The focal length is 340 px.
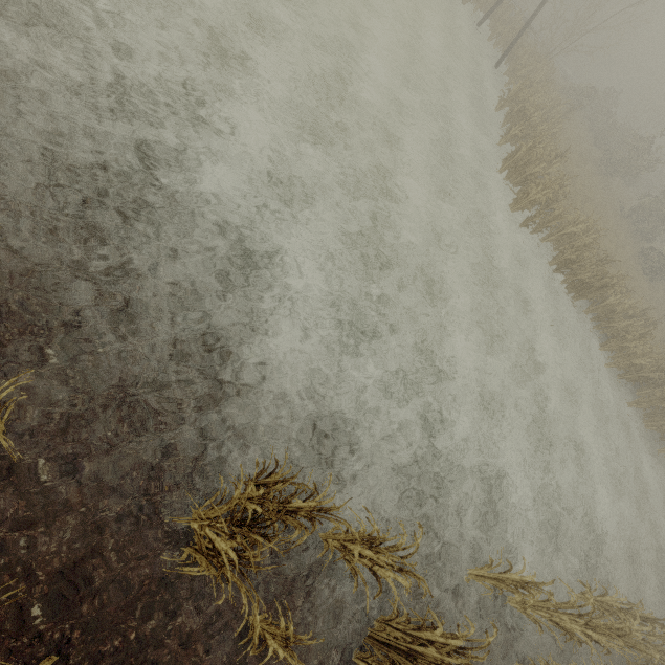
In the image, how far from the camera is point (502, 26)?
70.7 feet

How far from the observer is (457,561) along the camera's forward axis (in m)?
6.28

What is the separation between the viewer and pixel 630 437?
43.6ft

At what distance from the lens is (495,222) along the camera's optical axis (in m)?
13.0

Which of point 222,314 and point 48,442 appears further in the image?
point 222,314

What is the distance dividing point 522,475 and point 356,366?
18.1 feet

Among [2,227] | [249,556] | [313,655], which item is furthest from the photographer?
[313,655]

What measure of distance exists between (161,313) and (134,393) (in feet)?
3.84

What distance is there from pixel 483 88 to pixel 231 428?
72.5 feet

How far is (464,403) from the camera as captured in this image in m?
8.12

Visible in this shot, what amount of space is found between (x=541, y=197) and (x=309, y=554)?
14307mm

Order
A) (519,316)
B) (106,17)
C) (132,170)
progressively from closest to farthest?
1. (132,170)
2. (106,17)
3. (519,316)

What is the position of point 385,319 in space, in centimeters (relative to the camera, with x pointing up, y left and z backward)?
(28, -120, -755)

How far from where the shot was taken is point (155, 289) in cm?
485

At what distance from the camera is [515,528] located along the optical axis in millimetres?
7571

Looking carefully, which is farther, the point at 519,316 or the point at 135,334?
the point at 519,316

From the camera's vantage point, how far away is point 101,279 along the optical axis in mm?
4481

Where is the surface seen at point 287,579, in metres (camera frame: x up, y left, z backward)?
(-3.33, 0.61, -4.51)

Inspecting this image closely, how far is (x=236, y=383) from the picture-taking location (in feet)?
16.6

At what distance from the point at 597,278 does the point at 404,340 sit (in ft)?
36.2

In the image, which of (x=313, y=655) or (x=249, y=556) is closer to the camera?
(x=249, y=556)

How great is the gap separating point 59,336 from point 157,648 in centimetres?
361

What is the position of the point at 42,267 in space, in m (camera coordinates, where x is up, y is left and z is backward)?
(0.80, 3.58, -4.14)
